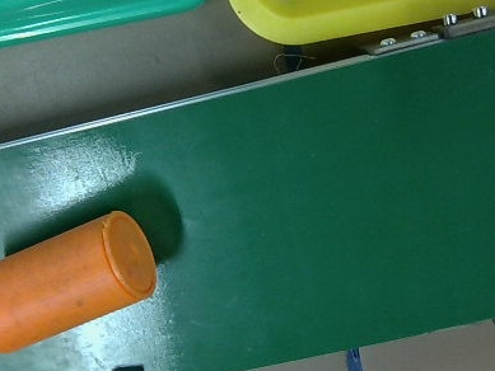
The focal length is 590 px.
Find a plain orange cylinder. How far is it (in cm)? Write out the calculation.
Location: (85, 273)
Edges: (41, 243), (76, 325)
Apparent span = √((76 − 41)² + (325 − 243)²) = 89 px
Actual span ≈ 4.3 cm
Distance = focal length × actual span ÷ apparent span = 590 × 4.3 ÷ 89 = 28.5 cm
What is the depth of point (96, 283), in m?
0.275
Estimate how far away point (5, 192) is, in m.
0.304
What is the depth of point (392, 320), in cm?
31.6
